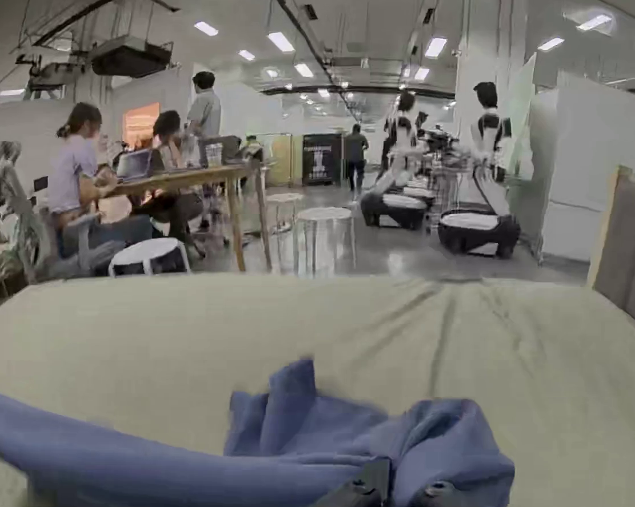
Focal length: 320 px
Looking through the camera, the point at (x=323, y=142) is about 6.48 metres away.
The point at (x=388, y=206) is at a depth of 3.40 metres.
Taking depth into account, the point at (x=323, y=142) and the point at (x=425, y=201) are 3.57 metres apart.
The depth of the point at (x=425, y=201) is 3.51 metres.
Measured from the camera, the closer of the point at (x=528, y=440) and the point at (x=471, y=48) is the point at (x=528, y=440).
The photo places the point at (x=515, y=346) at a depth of 0.45 metres.
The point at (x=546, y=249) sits 2.37 metres from the camera.
